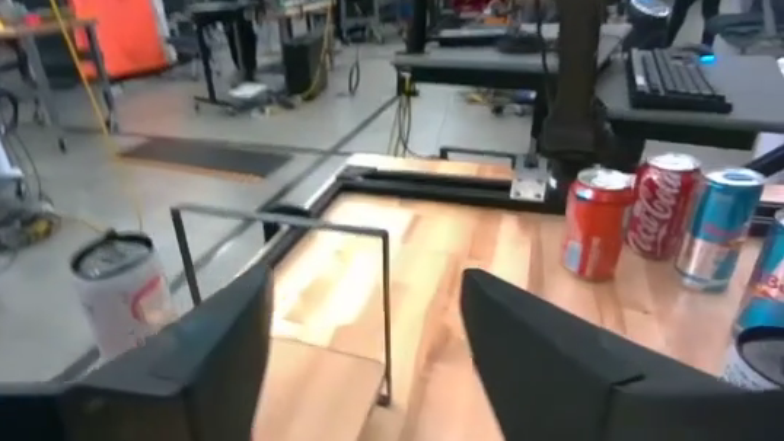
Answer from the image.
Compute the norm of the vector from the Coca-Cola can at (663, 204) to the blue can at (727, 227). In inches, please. About 3.0 inches.
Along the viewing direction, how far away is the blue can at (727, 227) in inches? About 19.2 inches.
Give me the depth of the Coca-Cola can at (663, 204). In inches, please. About 21.9 inches.
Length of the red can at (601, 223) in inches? About 5.1 inches.
